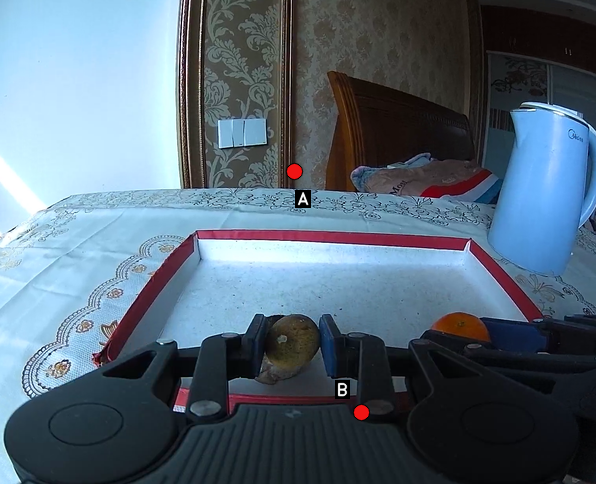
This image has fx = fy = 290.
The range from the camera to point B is 5.8 centimetres.
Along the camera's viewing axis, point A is 113.9 centimetres out.
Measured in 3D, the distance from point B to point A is 112.7 centimetres.
